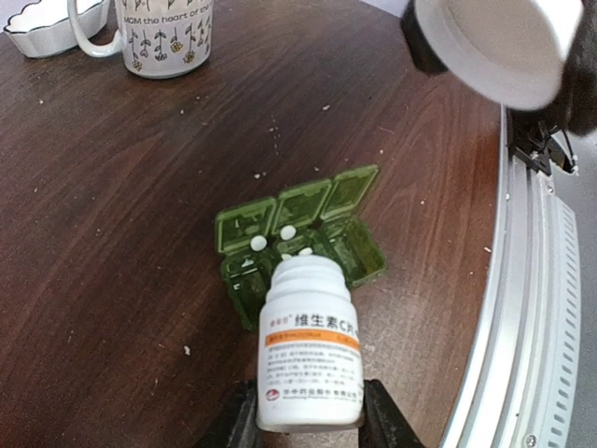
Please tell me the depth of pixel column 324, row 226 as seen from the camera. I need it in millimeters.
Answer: About 180mm.
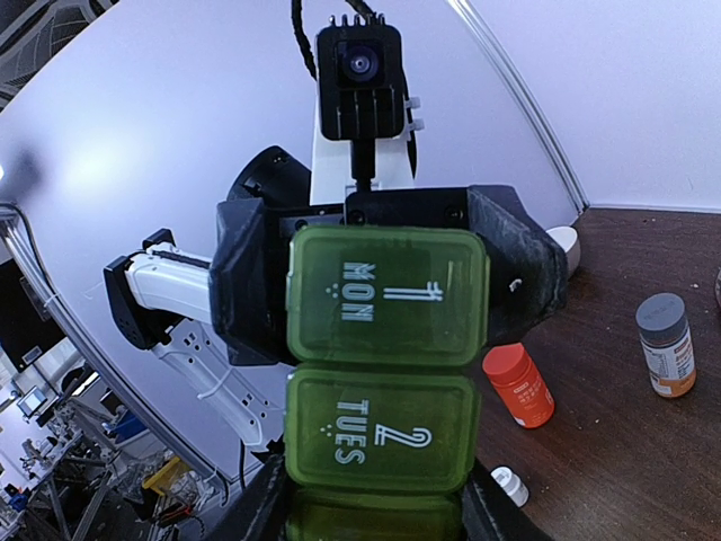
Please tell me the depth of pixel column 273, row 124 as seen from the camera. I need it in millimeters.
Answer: About 627mm.
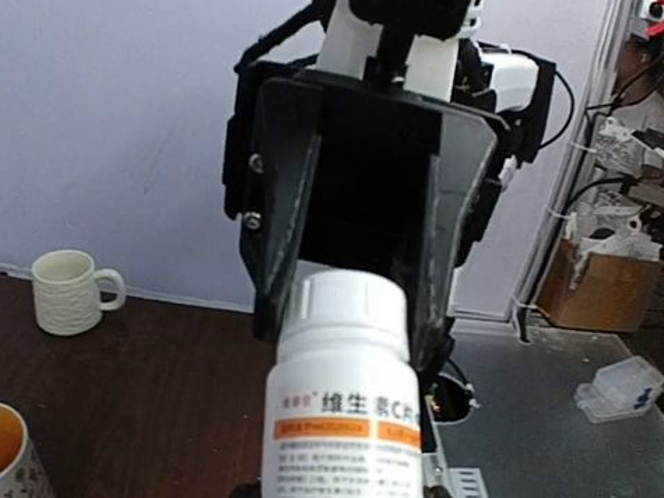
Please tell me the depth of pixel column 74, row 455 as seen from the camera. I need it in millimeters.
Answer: About 412mm.
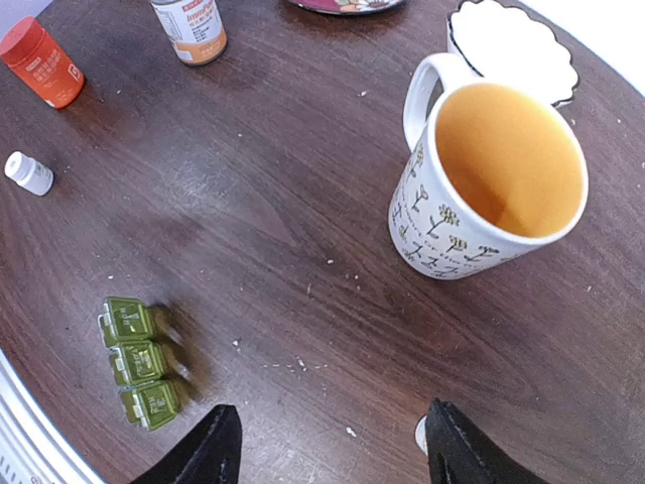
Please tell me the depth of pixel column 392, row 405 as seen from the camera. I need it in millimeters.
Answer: About 220mm.
